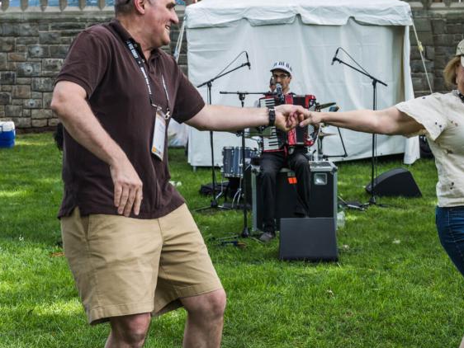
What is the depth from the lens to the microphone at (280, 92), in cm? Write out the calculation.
Opposite edges: (279, 83), (279, 105)
True size across the line of sight ≈ 23.9 cm
Size in the image = 105 - 83 = 22 px
Focal length ≈ 890 px
Depth = focal length · true size / size in the image = 890 · 23.9 / 22 = 966.9 cm
